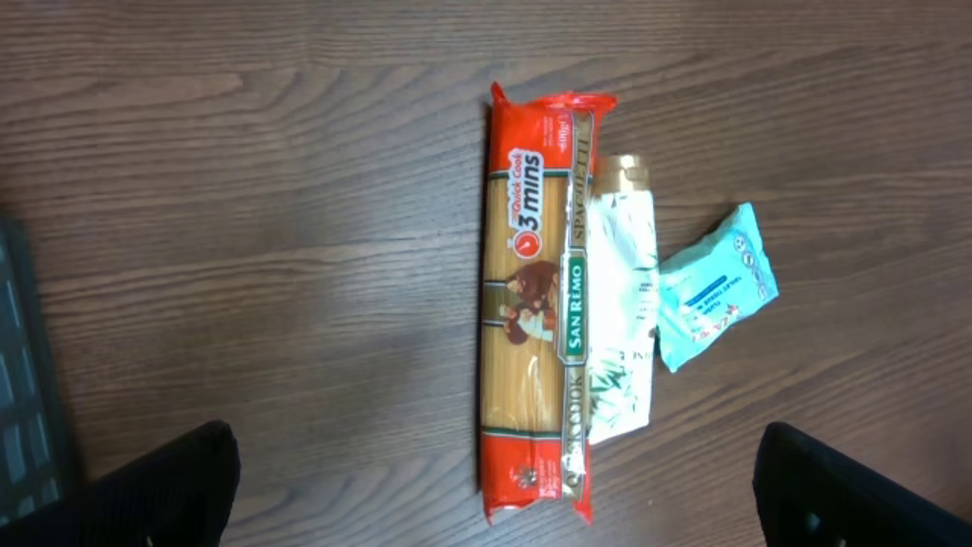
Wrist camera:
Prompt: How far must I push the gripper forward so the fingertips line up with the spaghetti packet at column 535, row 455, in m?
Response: 0.178 m.

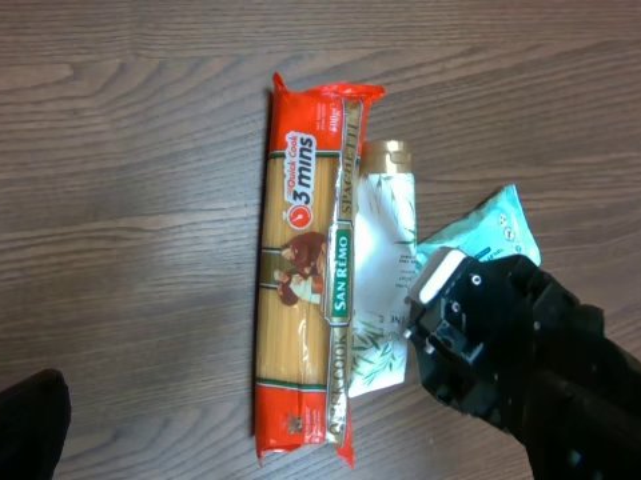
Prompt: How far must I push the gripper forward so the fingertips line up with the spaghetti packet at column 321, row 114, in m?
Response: 0.273 m.

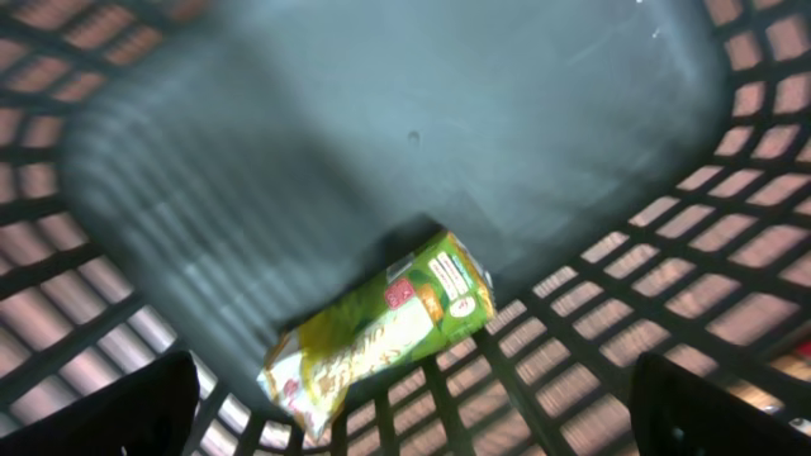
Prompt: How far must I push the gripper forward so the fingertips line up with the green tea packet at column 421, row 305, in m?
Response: 0.102 m.

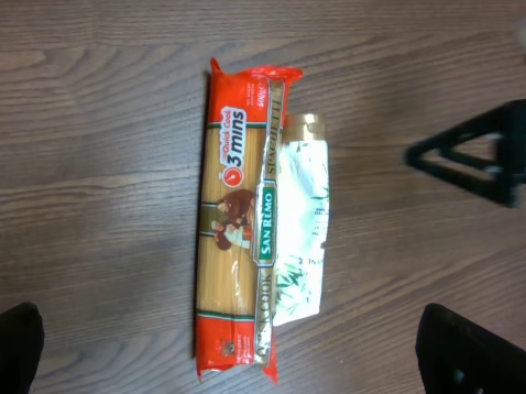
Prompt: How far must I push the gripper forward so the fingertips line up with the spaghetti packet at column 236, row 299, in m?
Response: 0.188 m.

